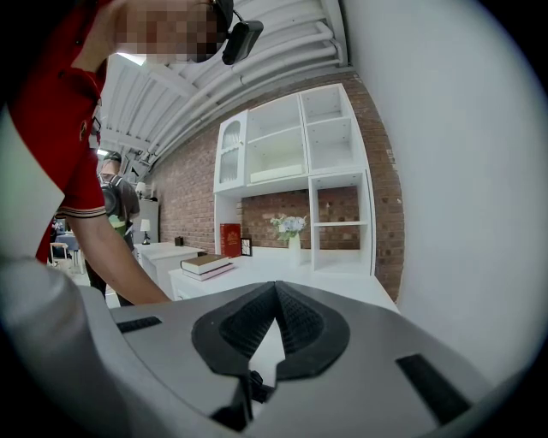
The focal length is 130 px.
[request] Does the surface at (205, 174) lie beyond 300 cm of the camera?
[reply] No
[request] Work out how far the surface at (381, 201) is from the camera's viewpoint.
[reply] 73 cm
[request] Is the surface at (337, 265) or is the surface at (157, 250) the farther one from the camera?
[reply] The surface at (157, 250)
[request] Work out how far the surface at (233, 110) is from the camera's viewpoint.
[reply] 140 cm
